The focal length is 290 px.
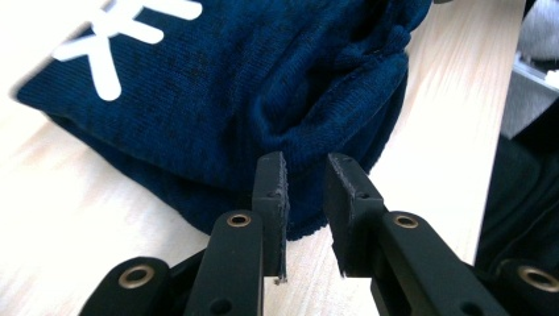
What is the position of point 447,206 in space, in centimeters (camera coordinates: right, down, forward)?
(10.9, 3.1, 18.2)

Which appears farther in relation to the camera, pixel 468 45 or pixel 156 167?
pixel 468 45

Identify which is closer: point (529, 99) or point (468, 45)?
point (468, 45)

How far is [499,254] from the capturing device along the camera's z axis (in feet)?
0.871

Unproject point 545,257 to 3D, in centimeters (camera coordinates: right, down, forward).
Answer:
(23.4, 8.8, 24.9)

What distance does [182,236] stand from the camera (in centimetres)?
15.6

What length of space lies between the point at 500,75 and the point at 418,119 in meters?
0.091

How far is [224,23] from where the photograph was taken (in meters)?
0.140

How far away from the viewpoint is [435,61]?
22.5 centimetres

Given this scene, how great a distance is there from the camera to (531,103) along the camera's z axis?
1165 mm

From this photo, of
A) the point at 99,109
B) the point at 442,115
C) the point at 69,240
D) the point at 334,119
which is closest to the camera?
the point at 334,119

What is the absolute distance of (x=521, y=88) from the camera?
1186 millimetres

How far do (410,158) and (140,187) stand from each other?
0.170m

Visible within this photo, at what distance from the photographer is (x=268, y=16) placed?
144 mm

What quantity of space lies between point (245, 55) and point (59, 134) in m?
0.124

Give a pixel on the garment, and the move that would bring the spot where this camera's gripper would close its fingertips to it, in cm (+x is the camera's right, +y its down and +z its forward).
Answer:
(264, 86), offset (-1.7, -3.7, 0.9)

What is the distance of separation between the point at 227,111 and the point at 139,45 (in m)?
0.056

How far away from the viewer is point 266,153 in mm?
112
